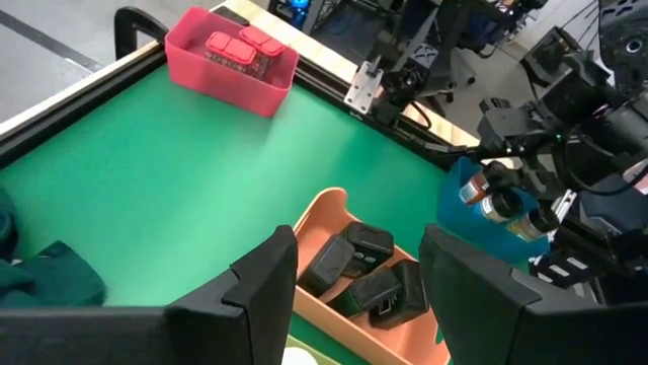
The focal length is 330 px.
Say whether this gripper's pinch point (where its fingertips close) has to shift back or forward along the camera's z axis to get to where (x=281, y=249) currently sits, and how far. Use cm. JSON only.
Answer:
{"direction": "back", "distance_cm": 2.5}

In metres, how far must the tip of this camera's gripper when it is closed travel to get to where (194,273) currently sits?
0.307

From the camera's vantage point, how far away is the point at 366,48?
2.422 meters

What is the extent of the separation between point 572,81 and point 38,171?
2.063 ft

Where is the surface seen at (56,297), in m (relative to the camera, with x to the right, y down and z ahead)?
(-0.236, 0.097, 0.283)

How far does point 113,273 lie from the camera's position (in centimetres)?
33.0

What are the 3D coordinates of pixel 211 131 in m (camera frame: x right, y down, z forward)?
(-0.172, -0.081, 0.486)

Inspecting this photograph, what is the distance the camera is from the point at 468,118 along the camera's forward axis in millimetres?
2700

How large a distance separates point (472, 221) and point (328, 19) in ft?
7.539

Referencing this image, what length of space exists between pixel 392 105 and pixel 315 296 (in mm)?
416

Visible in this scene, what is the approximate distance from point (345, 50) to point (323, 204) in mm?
2084

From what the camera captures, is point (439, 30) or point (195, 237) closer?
point (195, 237)

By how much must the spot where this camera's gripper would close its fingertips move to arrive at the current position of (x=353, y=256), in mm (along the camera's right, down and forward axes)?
(21, 62, 268)

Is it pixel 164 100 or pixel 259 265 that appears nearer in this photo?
pixel 259 265

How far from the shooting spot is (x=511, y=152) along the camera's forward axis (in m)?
0.470

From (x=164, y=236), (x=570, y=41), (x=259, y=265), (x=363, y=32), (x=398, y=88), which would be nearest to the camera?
(x=259, y=265)

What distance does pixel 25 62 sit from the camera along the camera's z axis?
1.422 meters

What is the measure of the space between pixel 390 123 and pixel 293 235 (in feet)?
1.934

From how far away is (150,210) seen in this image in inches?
15.02

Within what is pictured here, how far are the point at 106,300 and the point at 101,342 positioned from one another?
13.69 inches

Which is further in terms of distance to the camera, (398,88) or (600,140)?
(398,88)

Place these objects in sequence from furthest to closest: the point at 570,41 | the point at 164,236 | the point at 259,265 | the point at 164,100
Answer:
the point at 570,41 > the point at 164,100 > the point at 164,236 > the point at 259,265

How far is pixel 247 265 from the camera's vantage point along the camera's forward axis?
0.076 meters

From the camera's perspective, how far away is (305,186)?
1.634 feet

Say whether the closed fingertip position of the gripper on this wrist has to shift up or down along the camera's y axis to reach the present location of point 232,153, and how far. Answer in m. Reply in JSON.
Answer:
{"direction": "up", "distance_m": 0.066}

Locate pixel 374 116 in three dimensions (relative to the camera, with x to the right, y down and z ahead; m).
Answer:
(0.093, -0.138, 0.649)

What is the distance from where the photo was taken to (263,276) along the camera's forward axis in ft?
0.230
